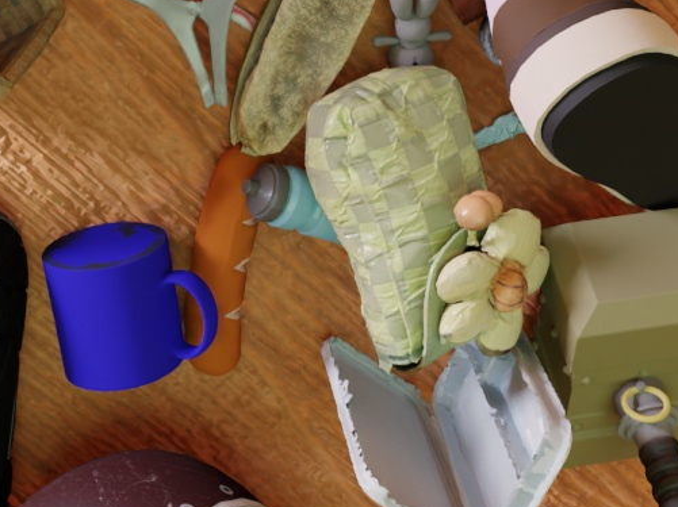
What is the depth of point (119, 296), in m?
0.753
